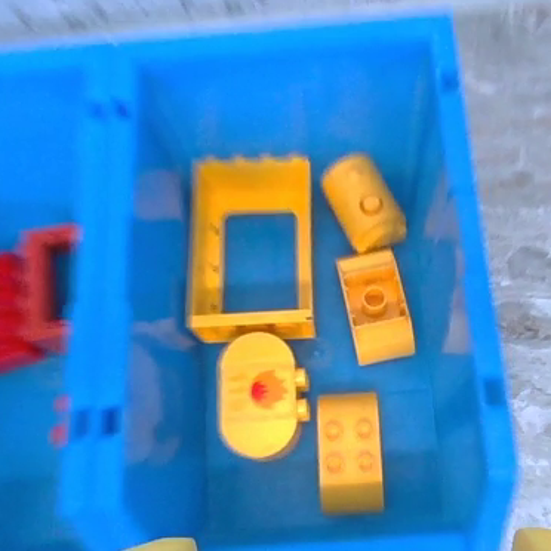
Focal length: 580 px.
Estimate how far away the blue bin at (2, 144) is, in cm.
26.9
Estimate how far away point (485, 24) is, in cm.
38.8
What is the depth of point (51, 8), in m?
0.398
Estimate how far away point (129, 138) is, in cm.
24.3
